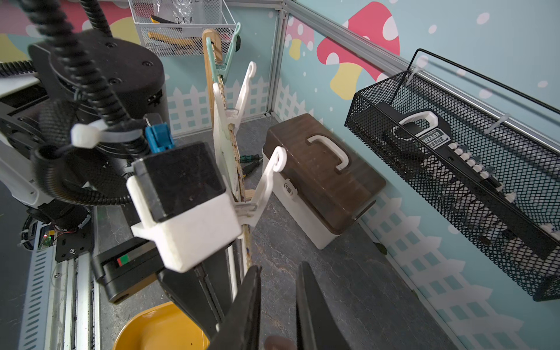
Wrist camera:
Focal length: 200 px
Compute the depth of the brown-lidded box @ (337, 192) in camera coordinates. About 456 mm
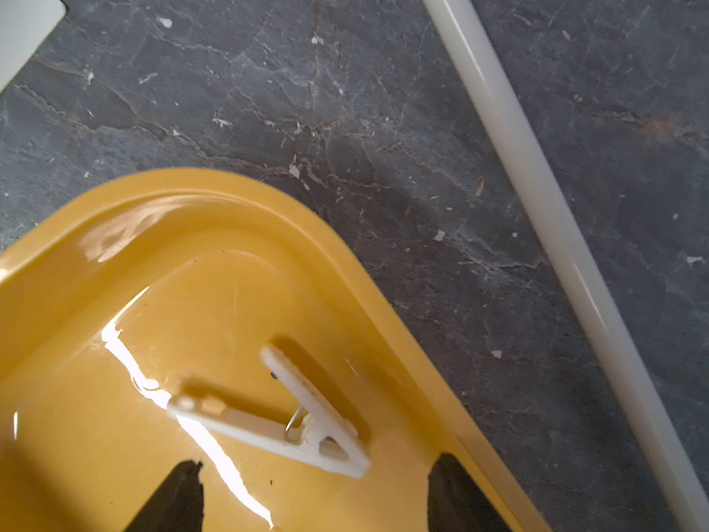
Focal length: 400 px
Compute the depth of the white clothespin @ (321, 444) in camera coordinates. About 159 mm
